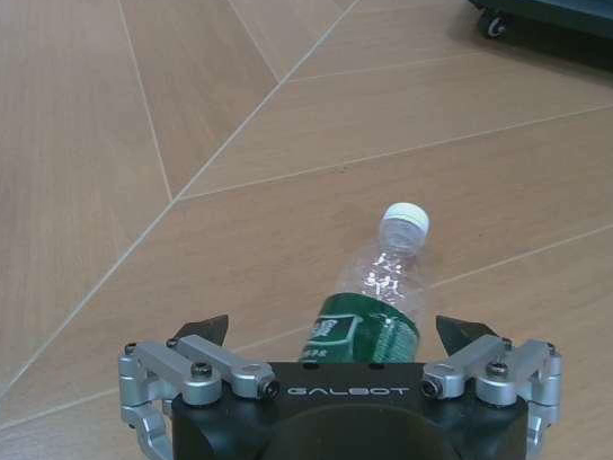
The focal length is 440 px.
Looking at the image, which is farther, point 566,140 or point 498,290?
point 566,140

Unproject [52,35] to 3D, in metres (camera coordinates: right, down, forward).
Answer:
(-0.295, -0.226, 0.507)

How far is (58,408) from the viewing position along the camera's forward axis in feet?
0.841

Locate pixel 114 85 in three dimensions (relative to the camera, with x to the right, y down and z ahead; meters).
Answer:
(-0.199, -0.151, 0.455)

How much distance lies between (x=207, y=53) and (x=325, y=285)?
33.3cm

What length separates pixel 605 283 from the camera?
0.339 metres

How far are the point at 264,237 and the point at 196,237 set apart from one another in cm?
5.2

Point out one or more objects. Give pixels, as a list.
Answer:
- clear bottle (379, 300)

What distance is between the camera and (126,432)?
0.823 feet

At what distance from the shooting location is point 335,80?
19.28 inches

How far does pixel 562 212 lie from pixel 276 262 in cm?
25.8

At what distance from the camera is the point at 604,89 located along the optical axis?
0.519 metres

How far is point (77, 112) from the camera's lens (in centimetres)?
42.3

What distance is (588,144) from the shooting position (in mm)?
448

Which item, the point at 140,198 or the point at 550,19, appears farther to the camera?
the point at 550,19

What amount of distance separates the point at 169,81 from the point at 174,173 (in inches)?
5.52

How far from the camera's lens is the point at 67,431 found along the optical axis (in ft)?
0.817

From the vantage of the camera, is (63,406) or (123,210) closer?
(63,406)
